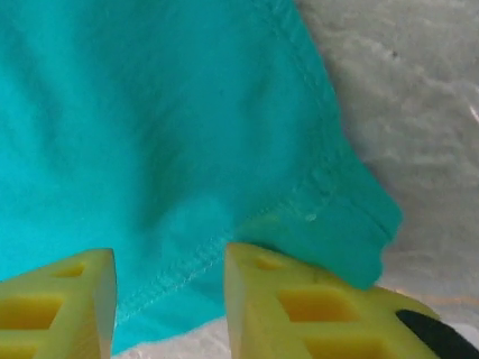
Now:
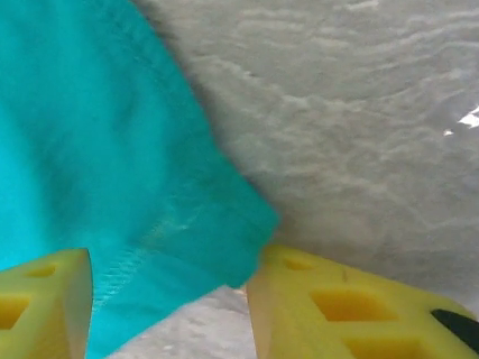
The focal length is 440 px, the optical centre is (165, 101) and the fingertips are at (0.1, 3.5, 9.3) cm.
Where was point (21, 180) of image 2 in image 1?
[116, 153]
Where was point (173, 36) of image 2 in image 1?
[309, 7]
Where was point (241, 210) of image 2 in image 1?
[364, 203]
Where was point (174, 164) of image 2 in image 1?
[303, 150]
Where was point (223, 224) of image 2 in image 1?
[348, 219]
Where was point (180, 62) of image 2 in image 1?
[313, 36]
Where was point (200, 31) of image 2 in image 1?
[341, 3]
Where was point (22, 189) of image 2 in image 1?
[116, 162]
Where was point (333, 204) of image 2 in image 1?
[465, 199]
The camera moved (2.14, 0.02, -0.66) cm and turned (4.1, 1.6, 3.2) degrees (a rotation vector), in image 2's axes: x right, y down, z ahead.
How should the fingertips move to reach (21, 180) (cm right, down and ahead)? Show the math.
Match in image 1: (116, 153)
Lens distortion: small
Without the rotation = (116, 153) rotated by (-4.1, -1.6, -3.2) degrees = (107, 189)
Shift in x = 107 − 21 = 86 px
Pixels from centre = 107 − 165 = -58 px
Depth = (focal length × move right − pixels from centre × move ahead) / shift = (440 × 2.14 − (-58) × (-0.66)) / 86 = (941.6 − 38.28) / 86 = 903.32 / 86 = 10.5 cm
Right of the camera = (x − centre x) × depth / focal length = (21 − 165) × 10.5 / 440 = -3.4 cm
Down from the camera = (y − centre y) × depth / focal length = (180 − 101) × 10.5 / 440 = 1.9 cm
From the fingertips = (right, down, depth) − fingertips = (-3.4, 1.9, 10.5) − (0.1, 3.5, 9.3) = (-3.5, -1.6, 1.2) cm
Would the fingertips close on that exact spot? no
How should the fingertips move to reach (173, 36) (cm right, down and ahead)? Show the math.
Match in image 1: (309, 7)
Lens distortion: small
Without the rotation = (309, 7) rotated by (-4.1, -1.6, -3.2) degrees = (289, 33)
Shift in x = 289 − 173 = 116 px
Pixels from centre = 289 − 165 = 124 px
Depth = (focal length × move right − pixels from centre × move ahead) / shift = (440 × 2.14 − 124 × (-0.66)) / 116 = (941.6 − (-81.84)) / 116 = 1023.44 / 116 = 8.8 cm
Right of the camera = (x − centre x) × depth / focal length = (173 − 165) × 8.8 / 440 = 0.2 cm
Down from the camera = (y − centre y) × depth / focal length = (36 − 101) × 8.8 / 440 = -1.3 cm
From the fingertips = (right, down, depth) − fingertips = (0.2, -1.3, 8.8) − (0.1, 3.5, 9.3) = (0.1, -4.8, -0.5) cm
Would the fingertips close on that exact spot? no
